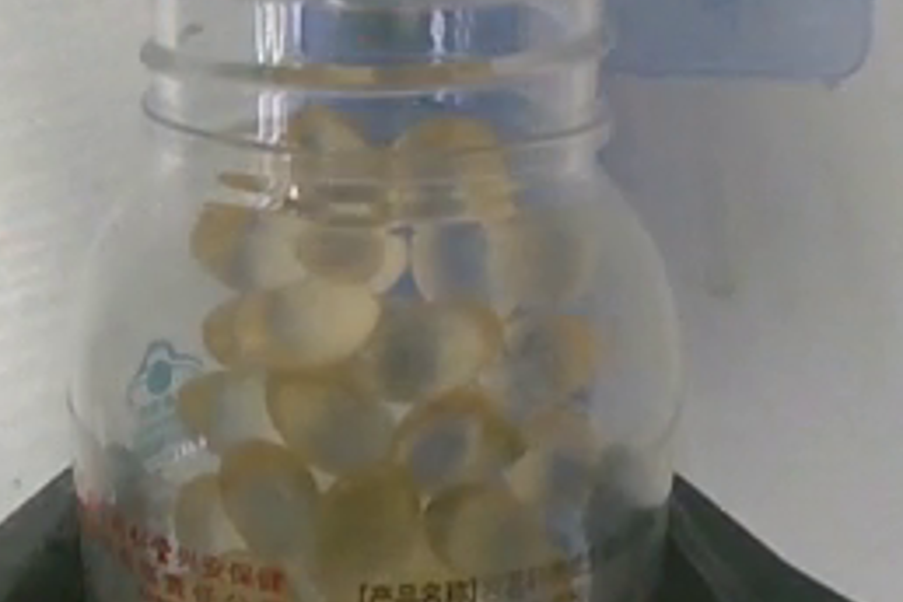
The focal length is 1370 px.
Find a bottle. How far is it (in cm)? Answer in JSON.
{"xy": [379, 365], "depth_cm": 9.2}
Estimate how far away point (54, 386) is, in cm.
21.5
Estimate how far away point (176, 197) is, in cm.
9.4
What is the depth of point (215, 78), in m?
0.090
